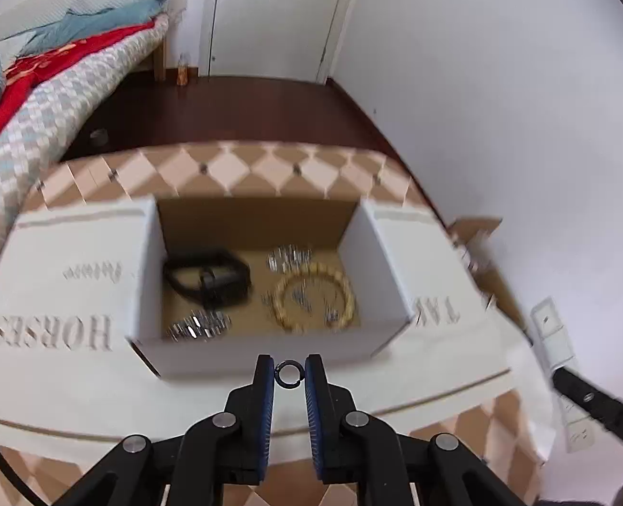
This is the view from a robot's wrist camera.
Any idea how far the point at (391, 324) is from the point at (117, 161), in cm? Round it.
From the point at (391, 324) to the point at (117, 161) it is 38 centimetres.
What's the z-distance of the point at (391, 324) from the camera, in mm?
Seen from the camera, the point at (391, 324) lies at a depth of 183 millimetres.
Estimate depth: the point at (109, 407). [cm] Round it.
The estimated depth of the point at (109, 407) from the camera is 15 centimetres.
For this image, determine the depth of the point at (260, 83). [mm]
The camera sees the point at (260, 83) at a depth of 1769 millimetres.
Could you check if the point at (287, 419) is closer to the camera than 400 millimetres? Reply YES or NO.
YES.
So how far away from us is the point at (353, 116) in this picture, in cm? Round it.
The depth of the point at (353, 116) is 169 centimetres.
